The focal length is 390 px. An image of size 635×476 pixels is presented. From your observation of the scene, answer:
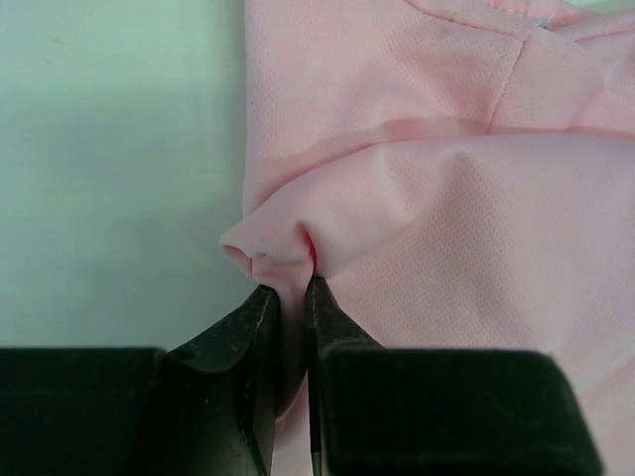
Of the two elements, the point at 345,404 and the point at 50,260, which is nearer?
the point at 345,404

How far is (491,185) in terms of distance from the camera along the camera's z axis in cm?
13.8

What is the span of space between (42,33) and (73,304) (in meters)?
0.094

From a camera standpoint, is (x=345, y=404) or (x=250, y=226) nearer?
(x=345, y=404)

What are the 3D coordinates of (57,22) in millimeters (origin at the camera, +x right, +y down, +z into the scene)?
(-84, -73, 128)

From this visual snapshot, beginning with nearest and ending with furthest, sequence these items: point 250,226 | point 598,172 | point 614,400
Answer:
point 250,226 < point 598,172 < point 614,400

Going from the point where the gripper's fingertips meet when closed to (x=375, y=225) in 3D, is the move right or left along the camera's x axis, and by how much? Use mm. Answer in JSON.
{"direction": "right", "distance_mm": 28}

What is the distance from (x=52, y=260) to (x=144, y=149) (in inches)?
2.09

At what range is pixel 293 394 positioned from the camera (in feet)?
0.417

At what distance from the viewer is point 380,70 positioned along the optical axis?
13.6 cm

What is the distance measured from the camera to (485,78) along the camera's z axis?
0.138 metres

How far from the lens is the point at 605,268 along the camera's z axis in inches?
5.95

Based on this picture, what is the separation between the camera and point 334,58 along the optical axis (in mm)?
132

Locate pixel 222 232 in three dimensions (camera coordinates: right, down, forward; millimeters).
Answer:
(-33, -3, 147)

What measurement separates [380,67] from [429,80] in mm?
19

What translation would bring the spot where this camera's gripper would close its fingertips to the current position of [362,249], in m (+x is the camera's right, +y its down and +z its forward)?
(0.024, -0.014, -0.010)

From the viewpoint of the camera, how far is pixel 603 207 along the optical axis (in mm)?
148

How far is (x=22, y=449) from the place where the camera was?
2.9cm

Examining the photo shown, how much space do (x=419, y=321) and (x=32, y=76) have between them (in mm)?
160

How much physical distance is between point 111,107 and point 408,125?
105 mm

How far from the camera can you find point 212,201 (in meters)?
0.144

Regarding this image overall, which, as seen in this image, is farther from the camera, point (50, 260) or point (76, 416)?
point (50, 260)

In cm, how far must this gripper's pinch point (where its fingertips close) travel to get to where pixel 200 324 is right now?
4.0

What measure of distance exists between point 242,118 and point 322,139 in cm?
3.1

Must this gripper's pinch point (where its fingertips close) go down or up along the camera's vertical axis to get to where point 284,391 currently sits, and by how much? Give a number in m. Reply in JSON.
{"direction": "down", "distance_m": 0.032}

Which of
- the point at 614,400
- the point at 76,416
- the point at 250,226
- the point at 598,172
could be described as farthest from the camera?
the point at 614,400

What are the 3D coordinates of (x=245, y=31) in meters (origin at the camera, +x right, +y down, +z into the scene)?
(-0.021, -0.068, 0.125)
